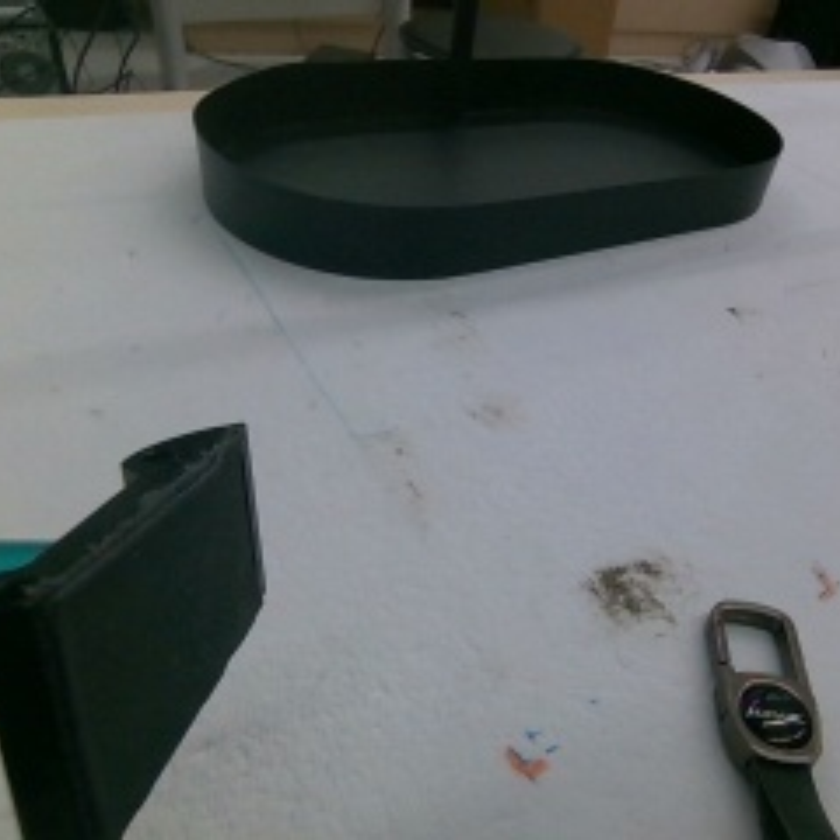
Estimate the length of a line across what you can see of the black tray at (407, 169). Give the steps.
Physical size ≈ 25.3 cm
Edges: (204, 169), (771, 169)
Size in the image = 771 - 204 = 567 px
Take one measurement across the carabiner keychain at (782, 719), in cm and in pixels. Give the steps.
Physical size ≈ 2.1 cm
Edges: (723, 729), (816, 714)
Size in the image = sqrt((816 - 723)^2 + (729 - 714)^2) = 94 px
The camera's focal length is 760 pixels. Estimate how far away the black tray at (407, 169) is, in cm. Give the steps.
Distance = focal length * physical size / size in the image = 760 * 25.3 / 567 = 33.9 cm
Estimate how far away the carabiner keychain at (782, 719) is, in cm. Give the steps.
Distance = focal length * physical size / size in the image = 760 * 2.1 / 94 = 17.0 cm
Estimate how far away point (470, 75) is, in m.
0.412
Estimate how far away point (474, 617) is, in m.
0.181
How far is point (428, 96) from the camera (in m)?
0.403
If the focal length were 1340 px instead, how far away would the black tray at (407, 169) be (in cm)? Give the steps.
Distance = focal length * physical size / size in the image = 1340 * 25.3 / 567 = 59.8 cm
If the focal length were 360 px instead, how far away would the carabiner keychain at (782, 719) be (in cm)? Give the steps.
Distance = focal length * physical size / size in the image = 360 * 2.1 / 94 = 8.0 cm
